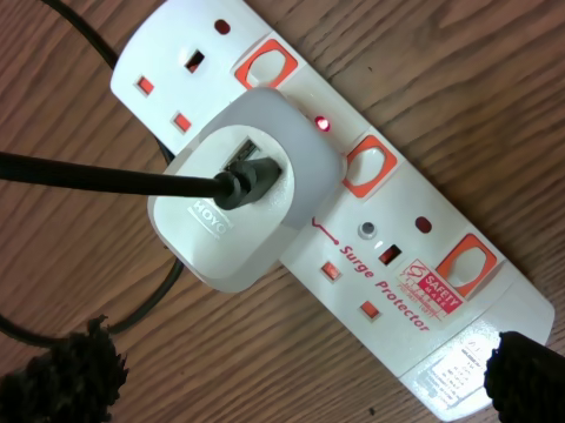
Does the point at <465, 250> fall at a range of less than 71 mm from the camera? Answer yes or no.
No
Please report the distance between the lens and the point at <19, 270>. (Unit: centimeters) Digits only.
23.2
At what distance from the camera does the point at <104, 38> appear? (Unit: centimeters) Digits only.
19.0
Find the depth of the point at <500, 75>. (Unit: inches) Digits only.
5.7
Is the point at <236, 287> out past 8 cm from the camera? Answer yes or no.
Yes
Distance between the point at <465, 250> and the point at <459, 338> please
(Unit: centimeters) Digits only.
3.4
